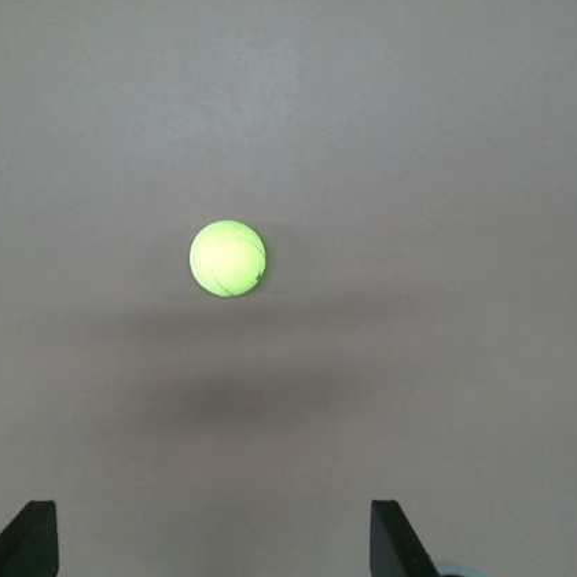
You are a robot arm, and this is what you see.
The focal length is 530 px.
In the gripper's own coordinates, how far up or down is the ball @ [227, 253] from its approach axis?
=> Up by 83 millimetres
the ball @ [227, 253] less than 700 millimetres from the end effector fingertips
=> Yes
